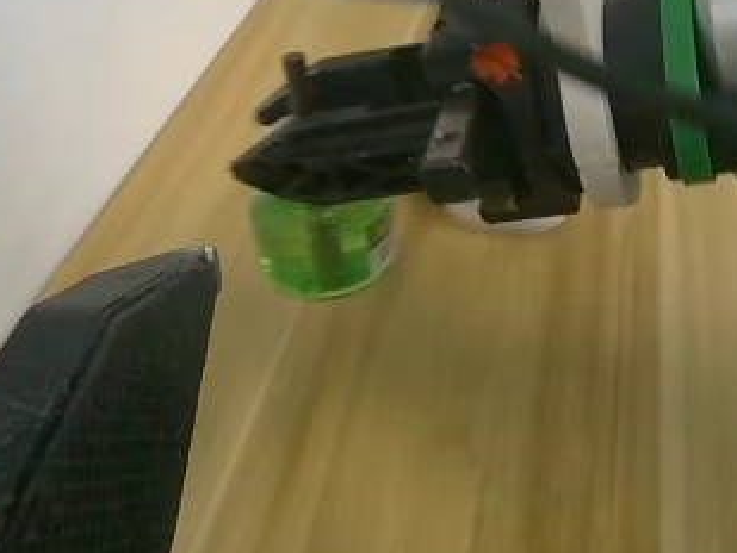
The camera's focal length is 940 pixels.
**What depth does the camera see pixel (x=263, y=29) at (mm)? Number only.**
536

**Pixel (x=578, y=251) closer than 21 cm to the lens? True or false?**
false

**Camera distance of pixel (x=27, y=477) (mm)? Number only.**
66

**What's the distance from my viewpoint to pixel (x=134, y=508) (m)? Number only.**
0.081

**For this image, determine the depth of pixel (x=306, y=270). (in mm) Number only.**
349

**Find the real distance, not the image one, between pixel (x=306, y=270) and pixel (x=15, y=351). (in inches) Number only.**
10.7

